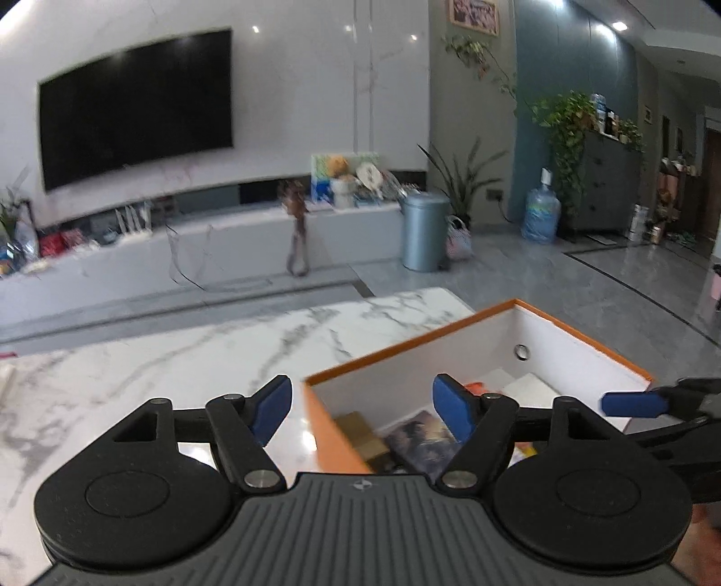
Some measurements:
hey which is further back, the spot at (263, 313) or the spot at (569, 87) The farther one is the spot at (569, 87).
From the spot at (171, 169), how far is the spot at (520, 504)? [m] Roughly 2.031 meters.
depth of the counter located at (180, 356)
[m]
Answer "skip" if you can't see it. Around 0.490 meters.
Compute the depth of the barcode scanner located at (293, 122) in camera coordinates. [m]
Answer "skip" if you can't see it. skip
